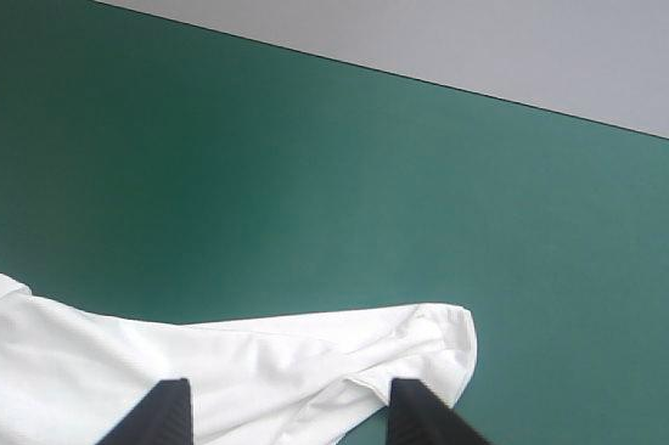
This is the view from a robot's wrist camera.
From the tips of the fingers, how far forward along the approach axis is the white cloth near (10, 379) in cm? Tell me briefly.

About 28.9 centimeters along the axis.

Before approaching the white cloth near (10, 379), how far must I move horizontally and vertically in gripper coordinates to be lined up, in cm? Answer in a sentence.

Move the gripper 20.3 centimeters left and 16.9 centimeters down.

